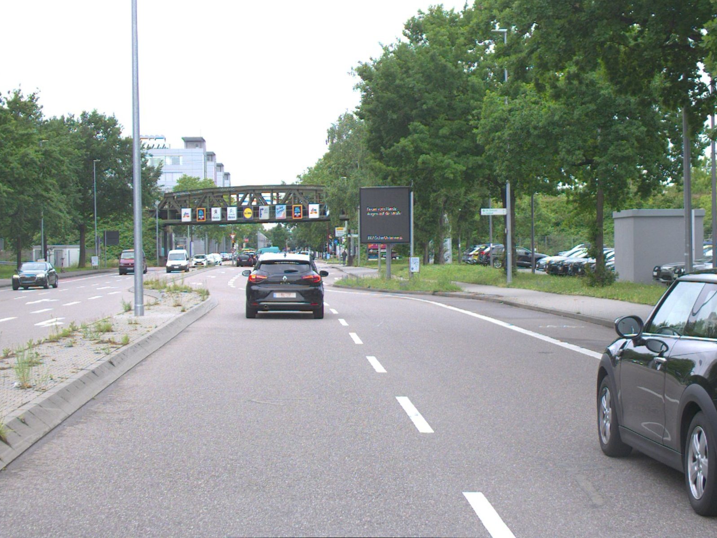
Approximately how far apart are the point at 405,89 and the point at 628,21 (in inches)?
1552

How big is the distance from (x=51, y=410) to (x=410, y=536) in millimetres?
5407

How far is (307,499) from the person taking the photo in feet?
31.0

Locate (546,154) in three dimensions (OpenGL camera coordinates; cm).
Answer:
(591, 358, -4839)

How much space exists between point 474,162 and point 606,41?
123 feet

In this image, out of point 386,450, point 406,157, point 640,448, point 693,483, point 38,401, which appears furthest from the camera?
point 406,157

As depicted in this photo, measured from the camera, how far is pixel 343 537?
8277 millimetres

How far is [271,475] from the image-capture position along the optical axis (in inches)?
408

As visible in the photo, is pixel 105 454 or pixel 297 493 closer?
pixel 297 493

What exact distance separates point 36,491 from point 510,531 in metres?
3.07

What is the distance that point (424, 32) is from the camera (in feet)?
239

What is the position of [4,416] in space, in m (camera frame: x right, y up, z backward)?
(-2.83, -1.17, -12.26)

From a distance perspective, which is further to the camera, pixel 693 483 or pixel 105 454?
pixel 105 454

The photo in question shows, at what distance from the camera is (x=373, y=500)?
940 centimetres

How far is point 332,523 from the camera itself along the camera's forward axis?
8593mm

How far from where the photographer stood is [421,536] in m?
8.24

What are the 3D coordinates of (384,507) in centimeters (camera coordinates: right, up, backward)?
(15, -140, -910)

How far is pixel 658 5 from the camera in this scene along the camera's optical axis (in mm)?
27587

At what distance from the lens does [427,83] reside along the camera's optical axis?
65.7 m

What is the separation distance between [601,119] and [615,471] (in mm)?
37585

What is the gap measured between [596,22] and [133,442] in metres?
18.0

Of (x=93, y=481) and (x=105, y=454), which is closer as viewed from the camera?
(x=93, y=481)

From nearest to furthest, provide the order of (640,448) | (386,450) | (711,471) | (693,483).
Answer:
(711,471) → (693,483) → (640,448) → (386,450)
